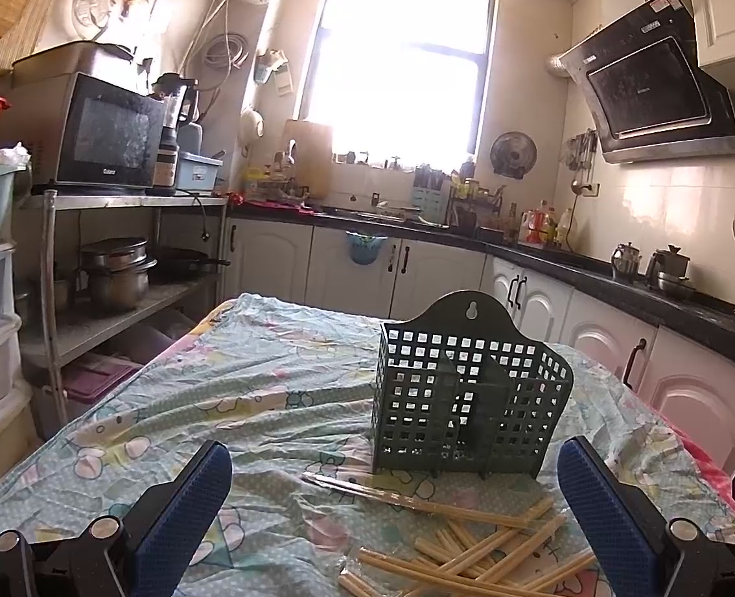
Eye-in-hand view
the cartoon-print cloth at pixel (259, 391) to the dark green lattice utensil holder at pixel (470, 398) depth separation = 4.3 inches.
